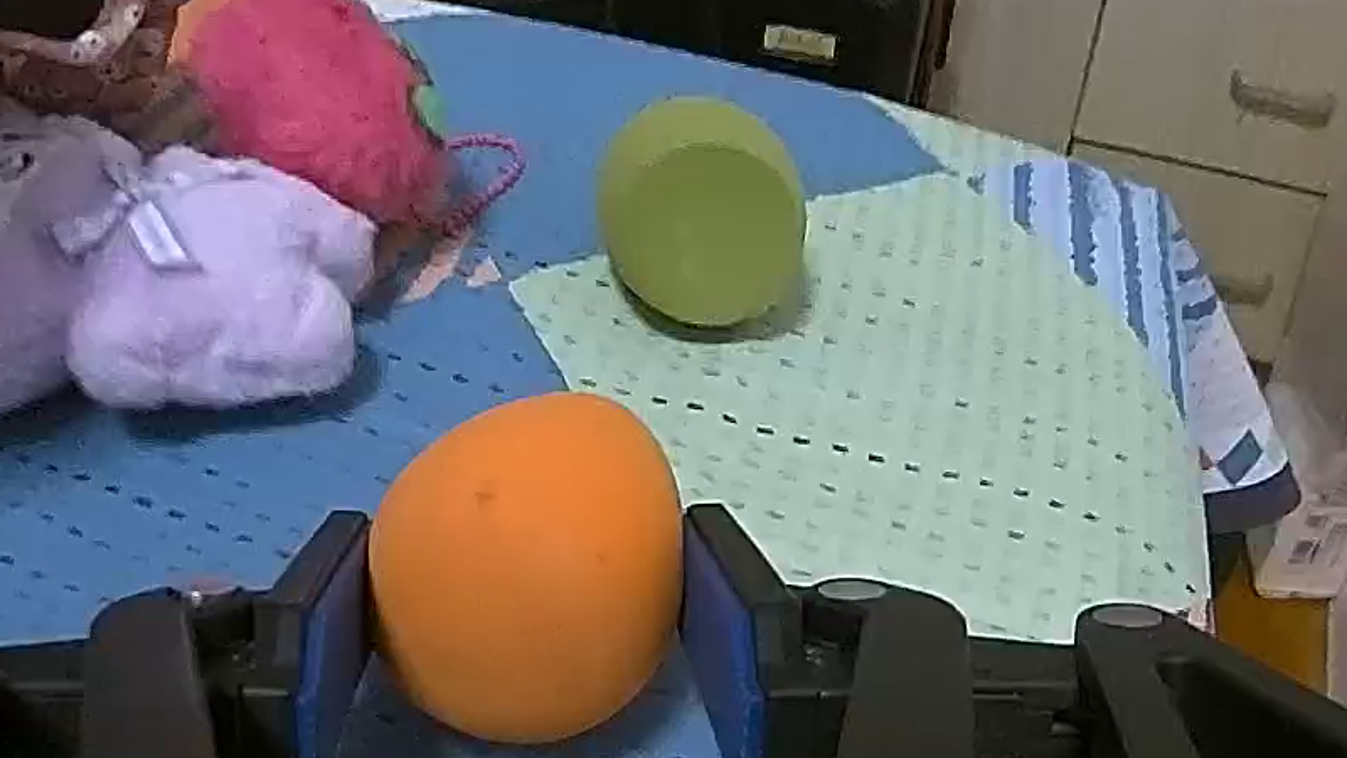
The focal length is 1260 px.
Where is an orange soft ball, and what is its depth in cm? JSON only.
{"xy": [527, 544], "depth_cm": 12.6}
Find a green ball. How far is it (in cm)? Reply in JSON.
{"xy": [696, 179], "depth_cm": 22.8}
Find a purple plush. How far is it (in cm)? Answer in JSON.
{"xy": [14, 255], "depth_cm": 19.8}
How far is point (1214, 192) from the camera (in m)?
1.00
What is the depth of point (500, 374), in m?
0.23
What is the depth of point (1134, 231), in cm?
28.5
